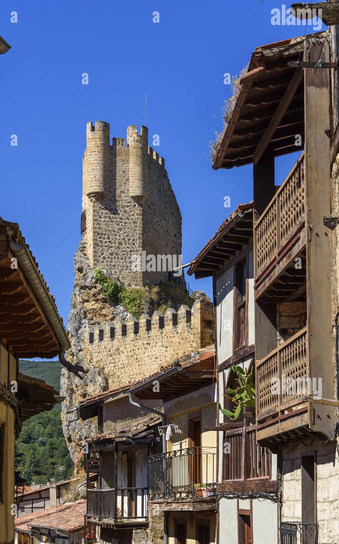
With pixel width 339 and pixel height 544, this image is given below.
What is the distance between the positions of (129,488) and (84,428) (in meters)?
27.2

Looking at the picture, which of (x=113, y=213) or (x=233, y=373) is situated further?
(x=113, y=213)

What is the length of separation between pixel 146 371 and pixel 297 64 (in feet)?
118

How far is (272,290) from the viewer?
46.0 ft

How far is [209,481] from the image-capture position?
20879 mm

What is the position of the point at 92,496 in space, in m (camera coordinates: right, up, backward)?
(-2.47, -7.23, -28.50)

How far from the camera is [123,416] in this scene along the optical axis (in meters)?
31.9

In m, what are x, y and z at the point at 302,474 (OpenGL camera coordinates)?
(1.83, -2.78, -12.24)

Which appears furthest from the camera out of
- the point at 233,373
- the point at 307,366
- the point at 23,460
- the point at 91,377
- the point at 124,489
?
the point at 23,460

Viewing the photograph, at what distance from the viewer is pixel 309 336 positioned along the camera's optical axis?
10812 millimetres

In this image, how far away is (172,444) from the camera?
23996 mm

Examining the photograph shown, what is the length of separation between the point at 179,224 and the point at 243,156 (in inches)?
1944

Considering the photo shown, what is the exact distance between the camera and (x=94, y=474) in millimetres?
33440

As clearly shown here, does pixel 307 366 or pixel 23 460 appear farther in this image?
pixel 23 460

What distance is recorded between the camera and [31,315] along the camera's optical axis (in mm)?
11670

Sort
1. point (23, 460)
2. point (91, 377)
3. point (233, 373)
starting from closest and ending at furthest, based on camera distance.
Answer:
point (233, 373) → point (91, 377) → point (23, 460)

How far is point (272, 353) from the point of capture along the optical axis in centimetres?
1287

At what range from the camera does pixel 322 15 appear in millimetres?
6437

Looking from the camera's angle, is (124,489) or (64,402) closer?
(124,489)

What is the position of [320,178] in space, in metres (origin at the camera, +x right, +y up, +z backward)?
(1.91, 1.19, -11.31)

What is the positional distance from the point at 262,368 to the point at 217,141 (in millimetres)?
3839

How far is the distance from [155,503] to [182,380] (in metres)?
3.04

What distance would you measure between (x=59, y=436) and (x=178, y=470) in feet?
169
